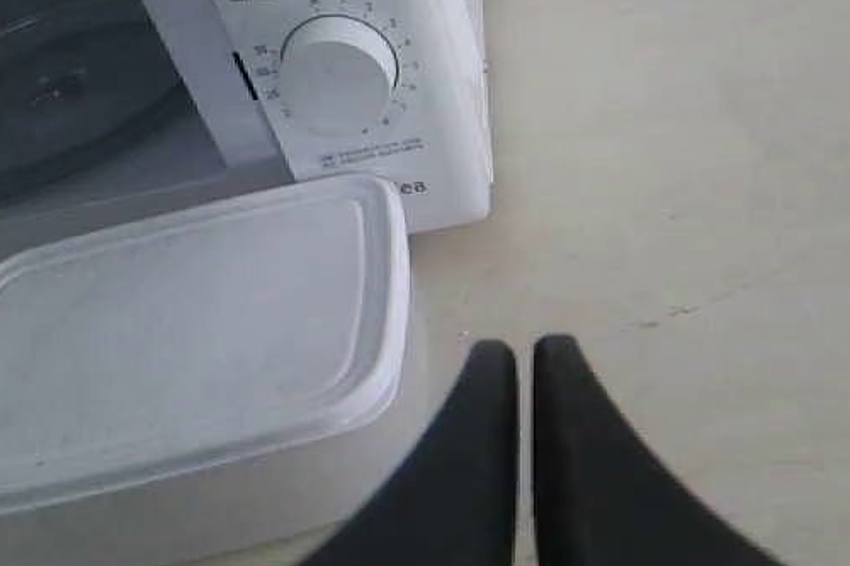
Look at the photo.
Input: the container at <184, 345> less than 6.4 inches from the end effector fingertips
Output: nope
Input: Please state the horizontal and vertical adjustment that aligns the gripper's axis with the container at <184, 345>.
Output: 4.8 inches to the left, then 3.7 inches down
